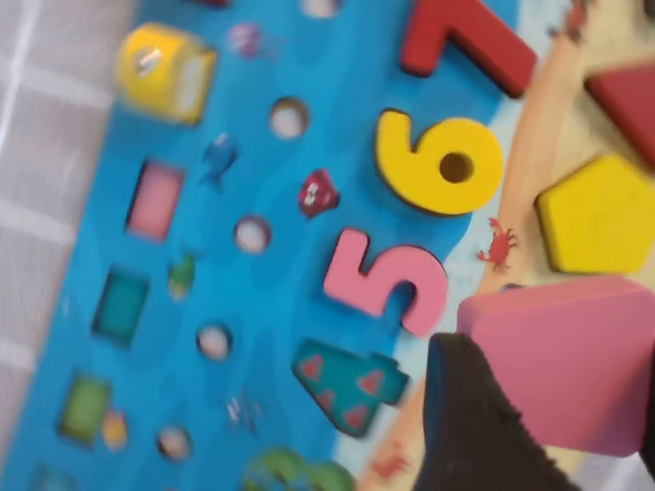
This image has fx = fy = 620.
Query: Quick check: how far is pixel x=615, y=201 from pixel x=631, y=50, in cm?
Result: Estimated: 4.4 cm.
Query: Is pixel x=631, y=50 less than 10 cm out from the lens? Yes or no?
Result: No.
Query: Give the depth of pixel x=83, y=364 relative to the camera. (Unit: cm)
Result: 20.8 cm.
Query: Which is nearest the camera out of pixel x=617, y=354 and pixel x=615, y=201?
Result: Pixel x=617, y=354 is in front.
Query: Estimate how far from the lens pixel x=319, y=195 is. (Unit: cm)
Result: I'd say 19.4 cm.
